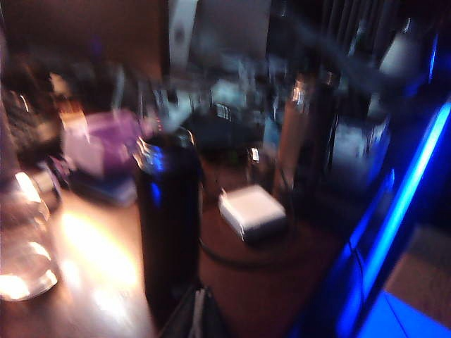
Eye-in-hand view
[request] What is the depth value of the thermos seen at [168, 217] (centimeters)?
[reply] 30 cm
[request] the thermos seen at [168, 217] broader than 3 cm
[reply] Yes
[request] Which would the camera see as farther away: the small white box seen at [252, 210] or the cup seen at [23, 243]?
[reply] The small white box
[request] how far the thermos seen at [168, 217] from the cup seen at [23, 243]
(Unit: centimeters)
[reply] 17 cm
